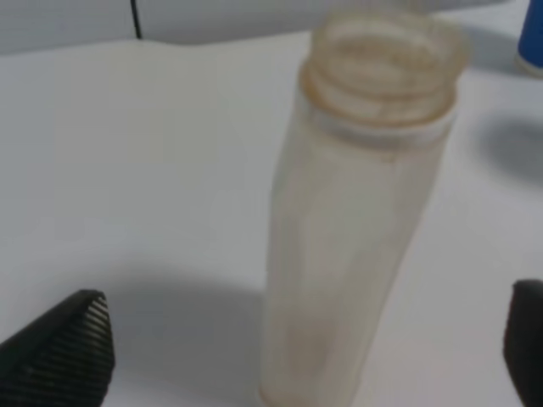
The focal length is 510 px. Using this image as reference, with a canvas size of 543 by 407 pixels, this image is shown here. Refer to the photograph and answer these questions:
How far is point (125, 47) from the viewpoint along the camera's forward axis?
0.433m

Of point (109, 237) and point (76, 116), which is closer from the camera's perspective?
point (109, 237)

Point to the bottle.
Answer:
(355, 212)

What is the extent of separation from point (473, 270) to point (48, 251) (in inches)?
8.58

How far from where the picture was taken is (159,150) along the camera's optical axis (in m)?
0.327

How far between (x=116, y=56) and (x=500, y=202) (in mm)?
308

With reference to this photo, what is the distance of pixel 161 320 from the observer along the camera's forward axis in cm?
23.1

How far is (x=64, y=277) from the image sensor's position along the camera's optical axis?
243mm

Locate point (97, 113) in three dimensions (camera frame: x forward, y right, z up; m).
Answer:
(0.356, -0.118, 0.060)

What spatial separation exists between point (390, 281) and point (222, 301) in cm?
8.5

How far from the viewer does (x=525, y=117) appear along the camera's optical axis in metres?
0.411

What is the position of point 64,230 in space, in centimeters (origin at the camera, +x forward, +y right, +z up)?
(26.4, -10.5, -1.5)

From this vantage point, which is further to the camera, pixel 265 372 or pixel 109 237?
pixel 109 237

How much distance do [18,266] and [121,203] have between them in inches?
2.40

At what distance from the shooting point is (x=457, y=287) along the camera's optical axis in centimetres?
26.6

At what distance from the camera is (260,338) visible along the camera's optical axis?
0.750 feet

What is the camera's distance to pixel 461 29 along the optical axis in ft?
1.718

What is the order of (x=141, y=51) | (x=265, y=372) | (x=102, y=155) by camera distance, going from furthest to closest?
(x=141, y=51), (x=102, y=155), (x=265, y=372)
